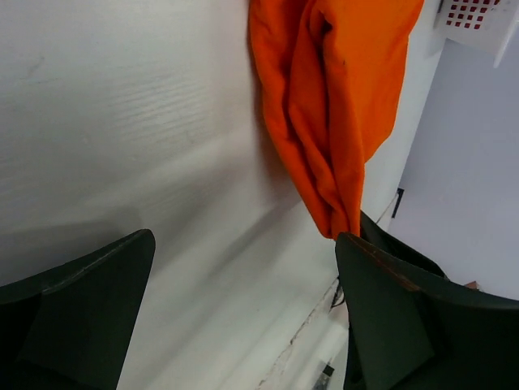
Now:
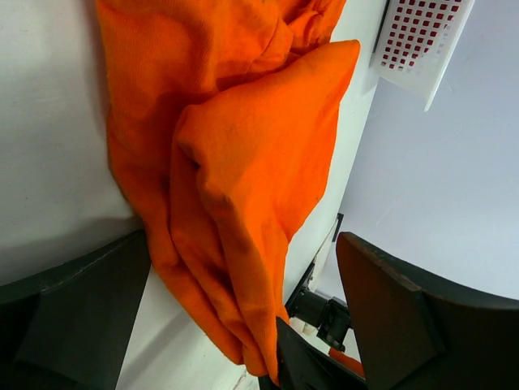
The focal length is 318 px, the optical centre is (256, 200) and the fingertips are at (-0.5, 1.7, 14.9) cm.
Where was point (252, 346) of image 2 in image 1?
[341, 211]
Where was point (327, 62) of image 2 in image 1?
out of view
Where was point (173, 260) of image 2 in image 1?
[286, 134]
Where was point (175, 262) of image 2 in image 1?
[287, 136]
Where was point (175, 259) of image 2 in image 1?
[287, 133]
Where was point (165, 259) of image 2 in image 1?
[279, 132]
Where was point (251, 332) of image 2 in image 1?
[342, 200]
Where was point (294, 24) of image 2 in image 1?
out of view
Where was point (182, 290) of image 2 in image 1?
[291, 160]
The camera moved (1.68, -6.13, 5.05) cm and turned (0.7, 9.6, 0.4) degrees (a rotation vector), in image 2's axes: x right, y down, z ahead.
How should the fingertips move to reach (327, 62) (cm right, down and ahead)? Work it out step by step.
In image 1: out of view, so can't triangulate
Estimated depth: about 19.6 cm
Right of the camera = (x - centre x) * depth / focal length = (327 - 256) * 19.6 / 318 = 4.4 cm
Down from the camera = (y - centre y) * depth / focal length = (62 - 200) * 19.6 / 318 = -8.5 cm
From the fingertips = (right, down, depth) - fingertips = (4.4, -8.5, 19.6) - (-0.5, 1.7, 14.9) = (4.9, -10.2, 4.7) cm
Between the fingers? no
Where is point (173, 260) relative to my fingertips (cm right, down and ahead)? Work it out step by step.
In image 1: (286, 134)
Lens distortion: small
With the camera's turn undone = (286, 134) rotated by (-0.7, -9.6, -0.4) degrees = (232, 138)
Parallax in y = 138 - 260 = -122 px
Pixels from centre = 138 - 200 = -62 px
Depth = (focal length * move down - pixels from centre * move ahead) / parallax = (318 * (-6.13) - (-62) * 5.05) / (-122) = (-1949.34 - (-313.1)) / (-122) = -1636.24 / (-122) = 13.4 cm
Right of the camera = (x - centre x) * depth / focal length = (173 - 256) * 13.4 / 318 = -3.5 cm
Down from the camera = (y - centre y) * depth / focal length = (260 - 200) * 13.4 / 318 = 2.5 cm
From the fingertips = (right, down, depth) - fingertips = (-3.5, 2.5, 13.4) - (-0.5, 1.7, 14.9) = (-3.0, 0.8, -1.5) cm
Between the fingers? maybe
